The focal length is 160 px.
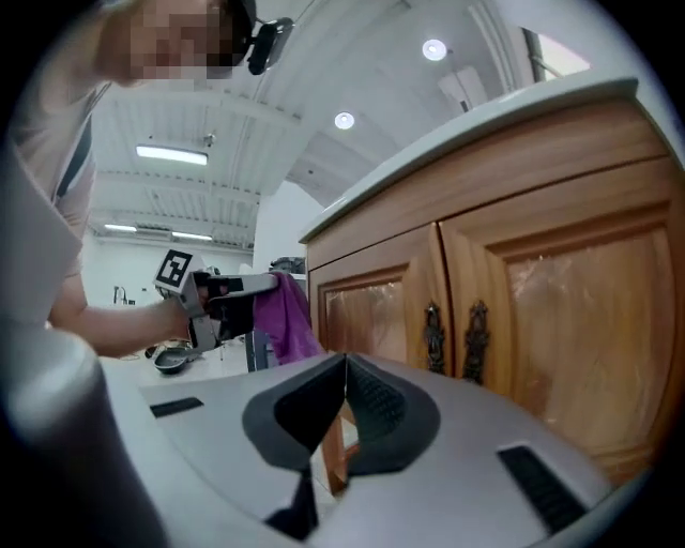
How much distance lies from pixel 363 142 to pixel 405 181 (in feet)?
22.27

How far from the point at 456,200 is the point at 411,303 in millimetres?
118

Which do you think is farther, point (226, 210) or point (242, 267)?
point (226, 210)

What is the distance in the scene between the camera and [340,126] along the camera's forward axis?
11.472 ft

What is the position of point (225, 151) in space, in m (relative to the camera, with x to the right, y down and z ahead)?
(-1.882, -1.932, 1.784)

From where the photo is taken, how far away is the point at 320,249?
1.049ft

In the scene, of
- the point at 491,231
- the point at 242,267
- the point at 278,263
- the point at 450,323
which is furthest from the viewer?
the point at 278,263

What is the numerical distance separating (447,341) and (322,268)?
0.24 meters

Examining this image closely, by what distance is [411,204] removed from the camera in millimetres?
173

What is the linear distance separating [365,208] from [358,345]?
0.681ft

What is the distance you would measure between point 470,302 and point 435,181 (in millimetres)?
131

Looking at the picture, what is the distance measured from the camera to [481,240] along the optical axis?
11.8 centimetres

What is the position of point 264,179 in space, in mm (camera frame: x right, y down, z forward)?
(-1505, -1782, 2542)

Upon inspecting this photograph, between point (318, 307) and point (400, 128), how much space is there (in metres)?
6.72

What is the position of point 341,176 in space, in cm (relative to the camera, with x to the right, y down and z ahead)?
(-19.4, -453.8, 667.2)

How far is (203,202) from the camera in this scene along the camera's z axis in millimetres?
2858

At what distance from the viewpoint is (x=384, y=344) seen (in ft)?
0.65

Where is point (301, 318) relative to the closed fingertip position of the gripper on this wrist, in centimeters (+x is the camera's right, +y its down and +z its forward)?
(-6.2, 1.4, 13.3)

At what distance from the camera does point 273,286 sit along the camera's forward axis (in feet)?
0.75

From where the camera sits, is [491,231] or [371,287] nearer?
[491,231]

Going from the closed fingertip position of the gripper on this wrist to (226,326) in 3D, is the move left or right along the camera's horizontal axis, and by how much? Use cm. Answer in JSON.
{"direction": "left", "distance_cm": 17.5}

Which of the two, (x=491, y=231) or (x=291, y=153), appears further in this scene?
(x=291, y=153)

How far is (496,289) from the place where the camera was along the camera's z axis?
10.8cm

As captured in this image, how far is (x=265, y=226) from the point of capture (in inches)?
107.34

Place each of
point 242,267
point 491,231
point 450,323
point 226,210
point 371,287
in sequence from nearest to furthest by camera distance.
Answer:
point 491,231 < point 450,323 < point 371,287 < point 242,267 < point 226,210

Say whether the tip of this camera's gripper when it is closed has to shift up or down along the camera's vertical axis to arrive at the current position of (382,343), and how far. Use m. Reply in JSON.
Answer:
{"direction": "down", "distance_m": 0.036}

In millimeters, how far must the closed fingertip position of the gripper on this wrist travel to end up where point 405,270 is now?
122
